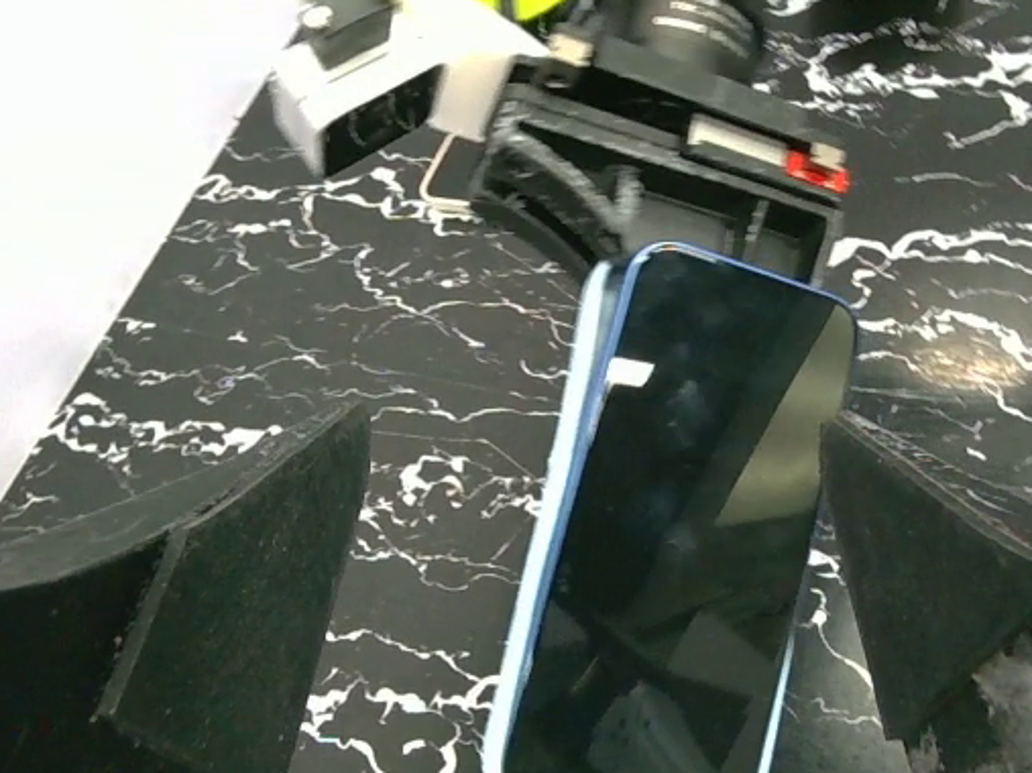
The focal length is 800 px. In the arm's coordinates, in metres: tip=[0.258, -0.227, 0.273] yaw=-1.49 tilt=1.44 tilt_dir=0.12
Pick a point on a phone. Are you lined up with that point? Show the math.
Phone: pixel (650, 633)
Where the gripper would land if lowered vertically: (669, 537)
Gap right in the picture ~ -0.008 m
Gap up in the picture ~ -0.021 m
Picture right, in the arm's axes = (cos(yaw), sin(yaw)) = (cos(-1.49), sin(-1.49)) = (0.081, -0.997)
Picture up, in the arm's axes = (-sin(yaw), cos(yaw)) = (0.997, 0.081)
Move = gap right * picture right + gap up * picture up = -0.008 * (0.081, -0.997) + (-0.021) * (0.997, 0.081) = (-0.022, 0.006) m
New position = tip + move = (0.258, -0.227) + (-0.022, 0.006) = (0.236, -0.221) m
Distance to move = sqrt((-0.022)**2 + 0.006**2) = 0.023 m
Lined up (within 0.02 m)? 0.023 >= 0.02, so no
